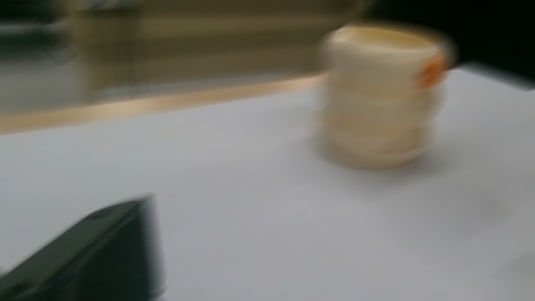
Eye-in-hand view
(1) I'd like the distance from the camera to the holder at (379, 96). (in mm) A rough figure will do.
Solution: 303 millimetres
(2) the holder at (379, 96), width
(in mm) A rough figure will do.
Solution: 96 millimetres
